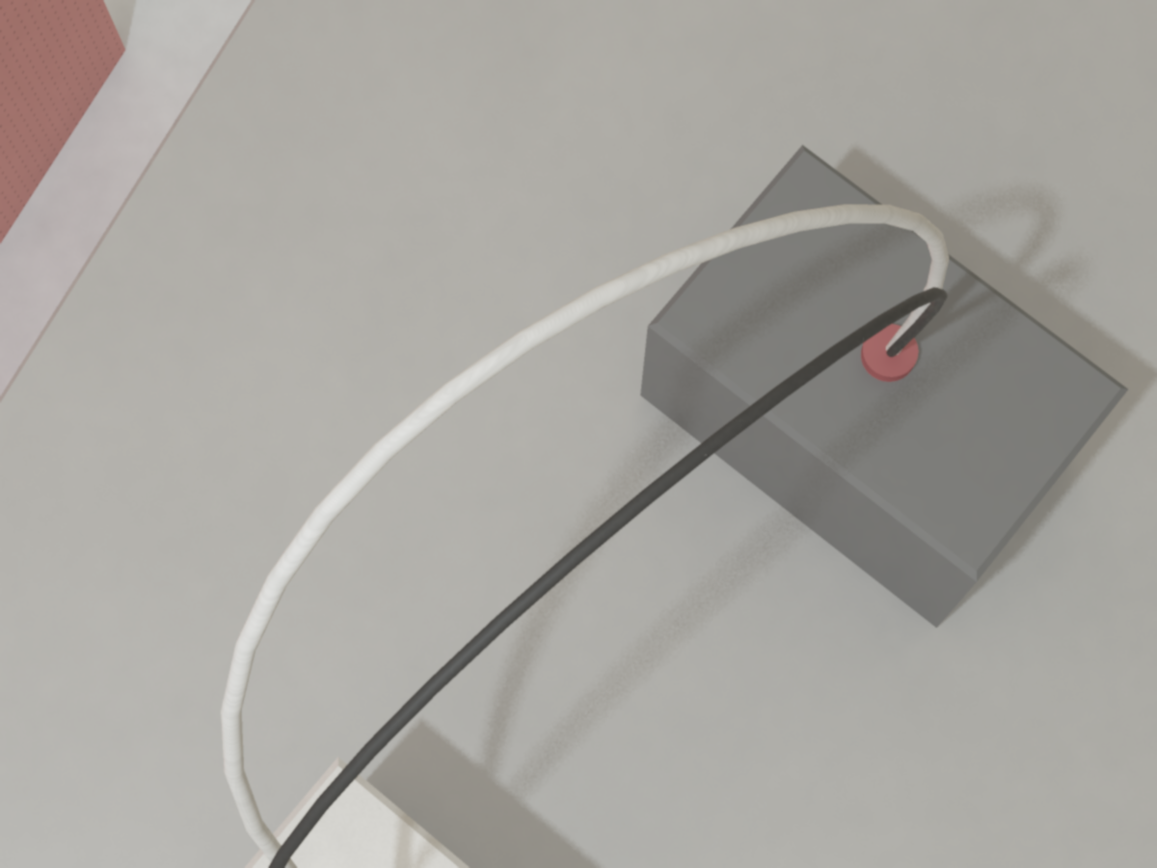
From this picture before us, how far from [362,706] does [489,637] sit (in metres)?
0.303

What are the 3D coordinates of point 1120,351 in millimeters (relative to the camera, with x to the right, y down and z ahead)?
(179, -27, 749)

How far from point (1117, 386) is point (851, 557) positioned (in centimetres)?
10.7

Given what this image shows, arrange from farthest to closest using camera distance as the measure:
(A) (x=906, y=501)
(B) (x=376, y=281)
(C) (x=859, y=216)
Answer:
(B) (x=376, y=281)
(A) (x=906, y=501)
(C) (x=859, y=216)

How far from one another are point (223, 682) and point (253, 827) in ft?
0.681

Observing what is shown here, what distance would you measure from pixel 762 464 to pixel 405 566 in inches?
4.72

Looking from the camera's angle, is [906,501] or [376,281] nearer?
[906,501]

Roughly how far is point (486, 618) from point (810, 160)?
17.8 centimetres

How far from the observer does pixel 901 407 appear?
2.174 feet

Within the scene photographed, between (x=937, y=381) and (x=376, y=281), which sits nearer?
(x=937, y=381)

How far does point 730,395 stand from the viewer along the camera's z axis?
0.670 m

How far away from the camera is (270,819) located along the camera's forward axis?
70.8 centimetres

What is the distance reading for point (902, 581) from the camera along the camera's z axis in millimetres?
705

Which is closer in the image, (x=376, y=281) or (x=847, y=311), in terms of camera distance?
(x=847, y=311)

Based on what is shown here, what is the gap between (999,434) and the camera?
0.660 m

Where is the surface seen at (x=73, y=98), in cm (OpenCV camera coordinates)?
(-35.2, -23.3, 157.7)

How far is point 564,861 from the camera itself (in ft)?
2.312

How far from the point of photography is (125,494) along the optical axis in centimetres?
73.5

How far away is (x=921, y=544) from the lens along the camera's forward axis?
2.161 ft

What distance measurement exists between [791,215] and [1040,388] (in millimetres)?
203

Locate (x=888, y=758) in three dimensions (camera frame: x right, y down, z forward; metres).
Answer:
(0.098, 0.102, 0.713)

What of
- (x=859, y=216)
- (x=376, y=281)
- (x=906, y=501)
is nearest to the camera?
(x=859, y=216)

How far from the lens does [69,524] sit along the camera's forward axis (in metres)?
0.732
